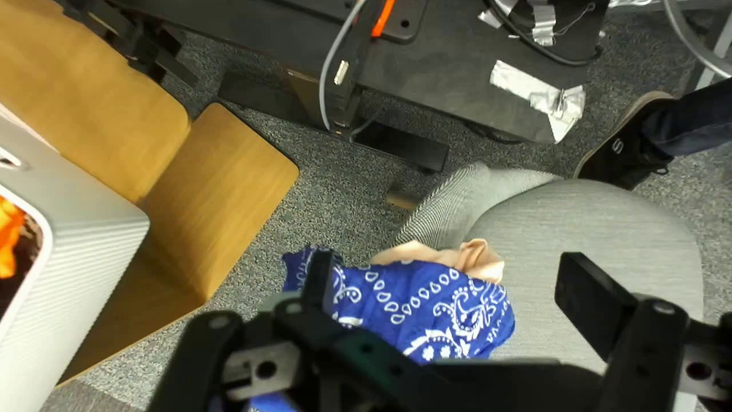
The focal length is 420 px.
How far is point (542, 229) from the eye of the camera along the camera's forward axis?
65.8 cm

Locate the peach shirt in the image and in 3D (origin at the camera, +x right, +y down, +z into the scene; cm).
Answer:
(484, 262), at (10.1, 4.7, 36.6)

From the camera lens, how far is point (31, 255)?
1.244 ft

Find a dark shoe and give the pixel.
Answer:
(624, 142)

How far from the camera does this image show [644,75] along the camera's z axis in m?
1.165

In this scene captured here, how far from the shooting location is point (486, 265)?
36.2cm

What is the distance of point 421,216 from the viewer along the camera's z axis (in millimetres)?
351

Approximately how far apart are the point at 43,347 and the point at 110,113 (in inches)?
9.82

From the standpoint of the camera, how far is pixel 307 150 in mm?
1160

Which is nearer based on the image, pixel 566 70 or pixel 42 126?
pixel 566 70

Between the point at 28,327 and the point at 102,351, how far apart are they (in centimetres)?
49.1

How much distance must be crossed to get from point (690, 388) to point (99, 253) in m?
0.457

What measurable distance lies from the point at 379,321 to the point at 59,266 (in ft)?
0.885

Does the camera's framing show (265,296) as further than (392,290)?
Yes

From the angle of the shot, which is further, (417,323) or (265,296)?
(265,296)

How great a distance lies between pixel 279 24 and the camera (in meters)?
0.368

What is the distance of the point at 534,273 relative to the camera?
65.7 centimetres

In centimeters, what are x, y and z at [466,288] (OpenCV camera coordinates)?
(8.0, 6.4, 33.8)

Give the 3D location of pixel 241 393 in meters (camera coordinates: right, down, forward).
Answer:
(-0.033, 0.048, 0.109)
